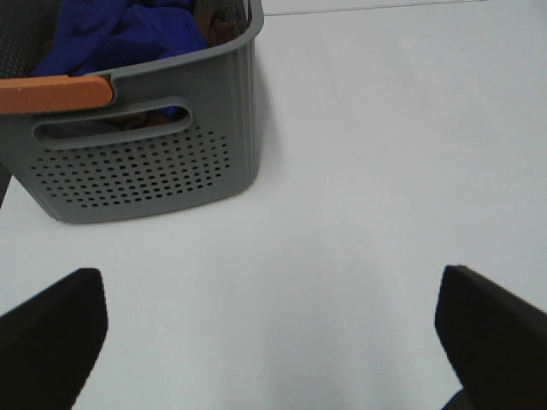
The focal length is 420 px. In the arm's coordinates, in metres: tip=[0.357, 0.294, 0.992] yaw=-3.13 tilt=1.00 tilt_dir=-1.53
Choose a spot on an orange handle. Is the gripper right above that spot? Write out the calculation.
Orange handle: at (51, 93)
Going straight down, the gripper lands: below the picture
Error right in the picture ~ -0.153 m
Error up in the picture ~ 0.179 m
Picture right, in the arm's axes = (cos(yaw), sin(yaw)) = (cos(-3.13), sin(-3.13)) = (-1.000, -0.012)
Picture up, in the arm's axes = (-sin(yaw), cos(yaw)) = (0.012, -1.000)
Move = error right * picture right + error up * picture up = -0.153 * (-1.000, -0.012) + 0.179 * (0.012, -1.000) = (0.155, -0.177) m
Goal = tip + move = (0.357, 0.294) + (0.155, -0.177) = (0.512, 0.117) m
Length of the move = sqrt(0.155**2 + (-0.177)**2) = 0.235 m
Lined up (within 0.02 m)? 0.235 >= 0.02, so no
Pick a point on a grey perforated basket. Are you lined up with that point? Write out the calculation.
Grey perforated basket: at (155, 163)
Going straight down, the gripper lands: below the picture
Error right in the picture ~ -0.110 m
Error up in the picture ~ 0.197 m
Picture right, in the arm's axes = (cos(yaw), sin(yaw)) = (cos(-3.13), sin(-3.13)) = (-1.000, -0.012)
Picture up, in the arm's axes = (-sin(yaw), cos(yaw)) = (0.012, -1.000)
Move = error right * picture right + error up * picture up = -0.110 * (-1.000, -0.012) + 0.197 * (0.012, -1.000) = (0.112, -0.196) m
Goal = tip + move = (0.357, 0.294) + (0.112, -0.196) = (0.469, 0.098) m
Length of the move = sqrt(0.112**2 + (-0.196)**2) = 0.226 m
Lined up (within 0.02 m)? 0.226 >= 0.02, so no
